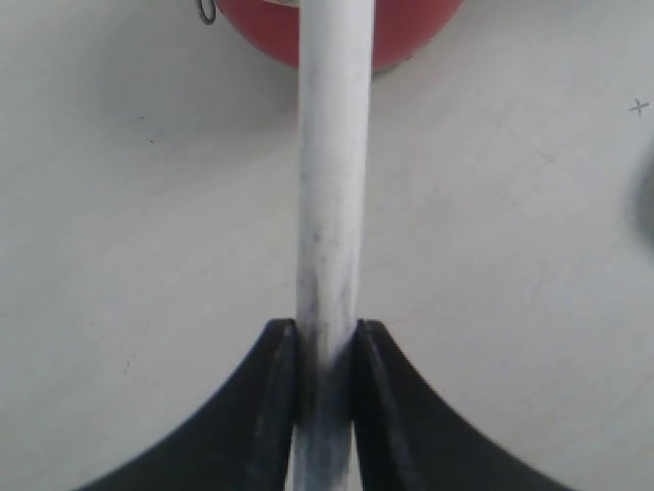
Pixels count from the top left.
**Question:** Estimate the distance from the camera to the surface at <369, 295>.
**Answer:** It's 28.6cm away.

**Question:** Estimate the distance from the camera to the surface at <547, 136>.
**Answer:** It's 27.1cm away.

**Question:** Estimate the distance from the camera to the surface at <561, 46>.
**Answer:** It's 27.2cm away.

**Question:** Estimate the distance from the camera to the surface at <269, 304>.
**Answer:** It's 29.7cm away.

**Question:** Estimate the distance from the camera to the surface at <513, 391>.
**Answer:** It's 26.9cm away.

